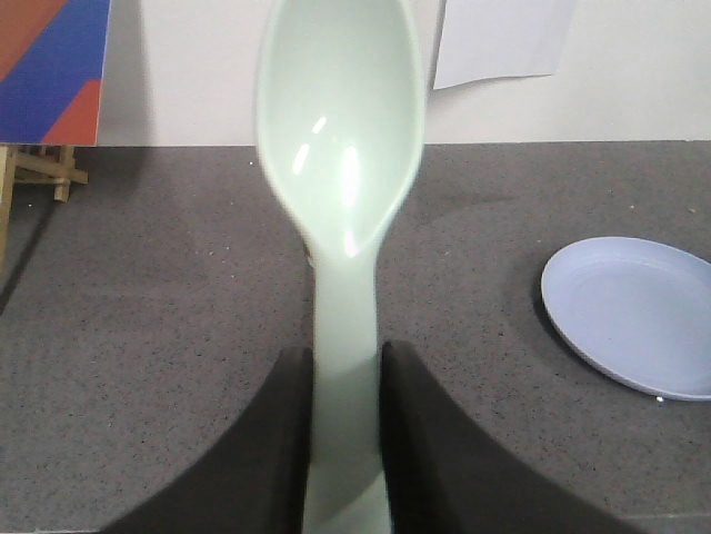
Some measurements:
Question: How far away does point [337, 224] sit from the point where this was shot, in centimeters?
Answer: Close to 13 cm.

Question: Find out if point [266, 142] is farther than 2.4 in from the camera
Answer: Yes

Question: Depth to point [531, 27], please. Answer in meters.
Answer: Roughly 0.77 m.

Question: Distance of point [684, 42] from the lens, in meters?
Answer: I'd say 0.80 m.

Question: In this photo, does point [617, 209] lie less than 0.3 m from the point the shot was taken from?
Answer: No

